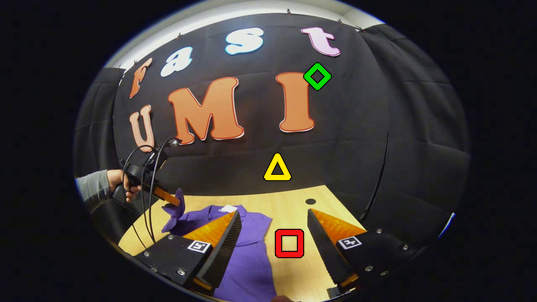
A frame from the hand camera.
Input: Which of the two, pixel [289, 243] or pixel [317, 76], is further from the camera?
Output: pixel [317, 76]
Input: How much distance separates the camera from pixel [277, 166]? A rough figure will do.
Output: roughly 0.67 m
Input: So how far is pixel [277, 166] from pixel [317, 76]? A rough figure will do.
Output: roughly 0.53 m
